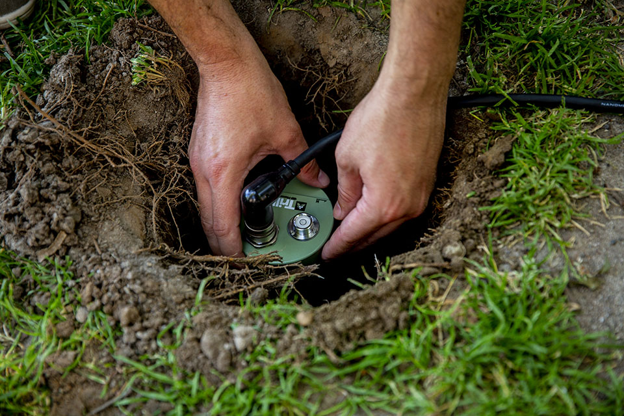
How far from the black connector at 265,195 is the green metal device at 298,224, in inches?
~3.0 inches.
From this vantage point, how far off is the black connector, in inches?
~22.3 inches.
Which of the spot at pixel 435,130 or the spot at pixel 348,20 is the shorter distance from the camera?
The spot at pixel 435,130.
Tell which is farther away: the green metal device or the spot at pixel 52,356.
The green metal device.
From this vantage point, how far off is the spot at pixel 9,224, in inches?
~21.1 inches.
